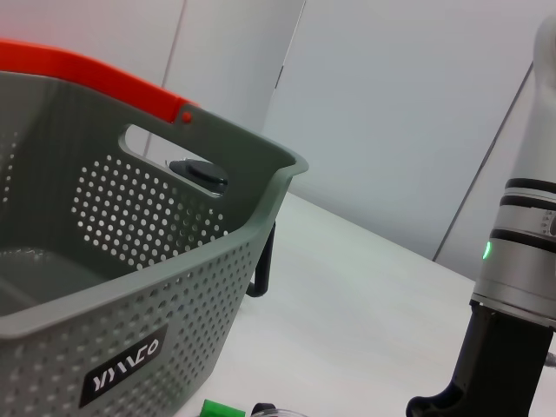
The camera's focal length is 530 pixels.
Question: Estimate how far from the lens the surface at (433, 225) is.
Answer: 96.1 cm.

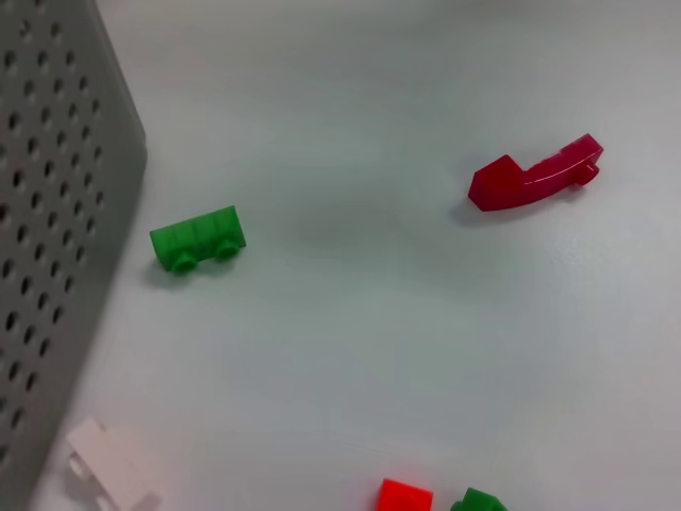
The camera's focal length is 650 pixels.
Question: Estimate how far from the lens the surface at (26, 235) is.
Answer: 17.0 cm.

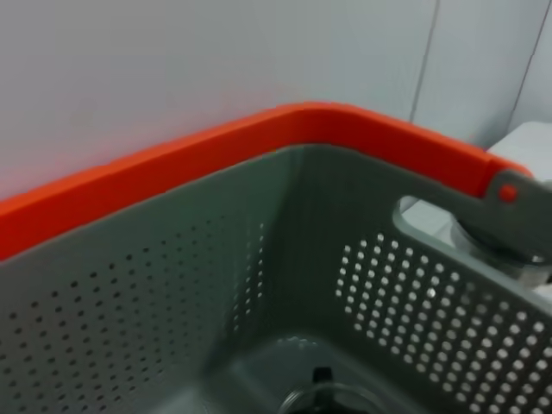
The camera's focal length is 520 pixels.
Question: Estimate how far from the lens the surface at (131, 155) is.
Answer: 25.8 cm.

